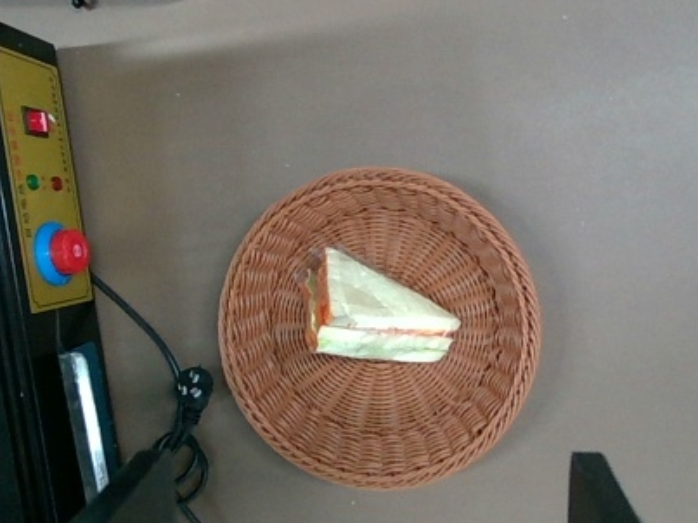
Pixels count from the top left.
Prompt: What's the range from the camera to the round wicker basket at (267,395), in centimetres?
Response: 64.9 centimetres

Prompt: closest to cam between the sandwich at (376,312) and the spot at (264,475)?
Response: the sandwich at (376,312)

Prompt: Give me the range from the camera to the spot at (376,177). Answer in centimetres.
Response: 59.7 centimetres

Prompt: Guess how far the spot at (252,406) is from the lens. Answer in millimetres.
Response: 635 millimetres

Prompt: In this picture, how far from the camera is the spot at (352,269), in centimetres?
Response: 59.6 centimetres

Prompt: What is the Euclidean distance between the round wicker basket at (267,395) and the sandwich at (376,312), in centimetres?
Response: 16.0 centimetres

